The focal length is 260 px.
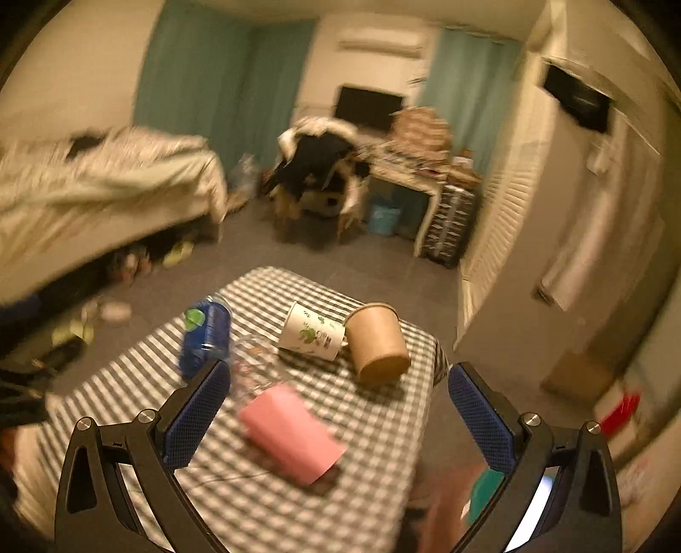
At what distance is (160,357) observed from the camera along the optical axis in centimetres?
29.5

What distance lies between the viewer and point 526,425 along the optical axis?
57 mm

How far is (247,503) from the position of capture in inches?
7.03

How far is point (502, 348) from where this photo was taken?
1.141 metres

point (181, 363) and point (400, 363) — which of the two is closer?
point (181, 363)

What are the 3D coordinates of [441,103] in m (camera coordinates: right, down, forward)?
(0.995, -1.797, 1.980)

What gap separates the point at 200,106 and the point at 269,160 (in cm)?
122.3

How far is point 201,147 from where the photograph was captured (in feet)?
3.977

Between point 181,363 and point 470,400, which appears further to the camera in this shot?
point 181,363

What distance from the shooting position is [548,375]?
107.1 centimetres

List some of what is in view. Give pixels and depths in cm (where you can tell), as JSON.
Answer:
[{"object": "white printed paper cup", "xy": [313, 332], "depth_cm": 34.9}, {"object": "brown paper cup", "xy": [379, 343], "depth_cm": 33.2}, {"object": "checkered table", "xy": [374, 429], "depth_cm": 29.0}, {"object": "clear glass", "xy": [256, 365]}, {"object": "blue bottle", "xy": [204, 336], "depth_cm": 27.5}, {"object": "pink cup", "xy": [292, 432], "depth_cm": 21.4}]

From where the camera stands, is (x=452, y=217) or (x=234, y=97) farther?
(x=234, y=97)

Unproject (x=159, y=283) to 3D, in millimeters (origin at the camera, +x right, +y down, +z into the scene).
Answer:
(-976, -10, 1173)

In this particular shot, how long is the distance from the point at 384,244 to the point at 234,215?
141.9 cm

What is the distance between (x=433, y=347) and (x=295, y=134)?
1.629 metres

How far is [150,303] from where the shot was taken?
103.5cm

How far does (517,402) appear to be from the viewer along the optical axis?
100.0 centimetres

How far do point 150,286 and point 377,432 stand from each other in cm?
136.3
